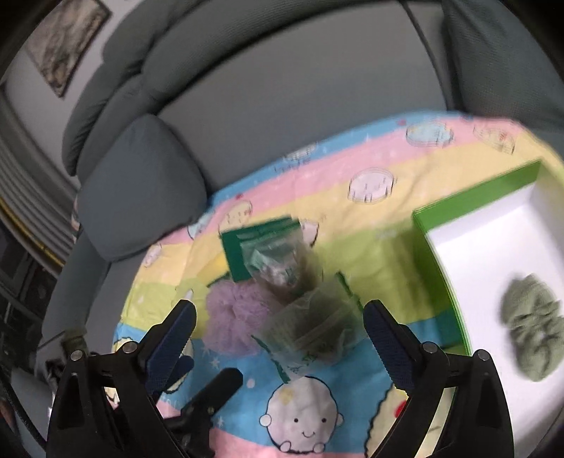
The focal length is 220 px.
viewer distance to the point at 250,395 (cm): 20
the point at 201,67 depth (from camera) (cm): 39
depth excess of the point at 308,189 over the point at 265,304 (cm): 16
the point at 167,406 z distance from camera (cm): 23
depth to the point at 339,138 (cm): 45
